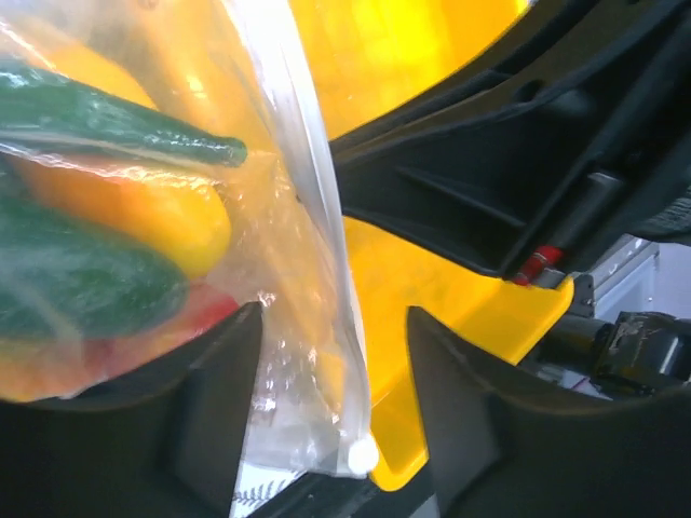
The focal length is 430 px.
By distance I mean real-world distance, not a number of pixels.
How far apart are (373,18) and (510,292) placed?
0.270 m

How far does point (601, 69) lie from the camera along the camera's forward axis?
0.108 m

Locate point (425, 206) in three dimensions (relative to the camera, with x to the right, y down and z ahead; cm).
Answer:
(3.1, -2.0, 15.0)

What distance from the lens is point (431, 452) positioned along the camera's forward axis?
109 mm

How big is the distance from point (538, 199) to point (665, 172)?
0.034 m

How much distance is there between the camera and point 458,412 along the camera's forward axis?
8.6cm

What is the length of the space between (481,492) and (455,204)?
98 mm

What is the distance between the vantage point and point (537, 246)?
0.474ft

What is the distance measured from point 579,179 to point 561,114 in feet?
0.066

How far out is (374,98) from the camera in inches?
11.68

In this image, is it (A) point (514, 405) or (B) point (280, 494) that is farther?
(B) point (280, 494)

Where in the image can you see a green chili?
(118, 124)

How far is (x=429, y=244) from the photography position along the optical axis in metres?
0.156

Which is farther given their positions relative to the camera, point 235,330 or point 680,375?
point 680,375

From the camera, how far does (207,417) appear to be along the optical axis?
8.9 cm

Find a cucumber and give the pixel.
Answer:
(76,281)

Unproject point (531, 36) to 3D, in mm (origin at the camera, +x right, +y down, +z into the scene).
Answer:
(61, -71, 131)

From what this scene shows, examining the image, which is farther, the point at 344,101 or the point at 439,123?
the point at 344,101

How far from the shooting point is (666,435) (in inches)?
1.46
